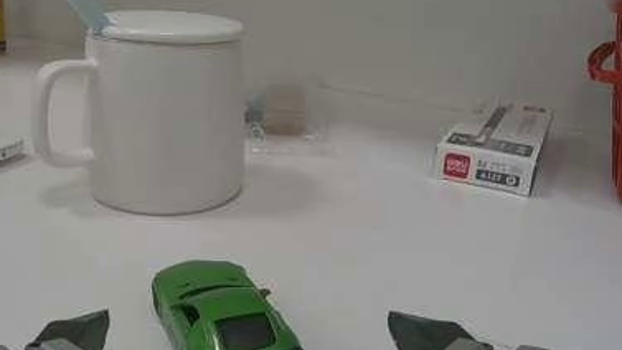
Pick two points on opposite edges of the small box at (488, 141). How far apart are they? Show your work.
Actual span ≈ 5.6 cm
Edges: (447, 133), (539, 153)
Span in the image = √((539 − 447)² + (153 − 133)²) = 94 px
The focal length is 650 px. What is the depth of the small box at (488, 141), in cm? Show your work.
Depth = focal length × actual span ÷ span in the image = 650 × 5.6 ÷ 94 = 38.7 cm
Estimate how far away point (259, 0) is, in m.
0.645
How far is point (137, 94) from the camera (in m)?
0.322
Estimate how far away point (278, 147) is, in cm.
43.4
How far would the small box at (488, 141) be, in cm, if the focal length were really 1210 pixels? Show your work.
Depth = focal length × actual span ÷ span in the image = 1210 × 5.6 ÷ 94 = 72.1 cm
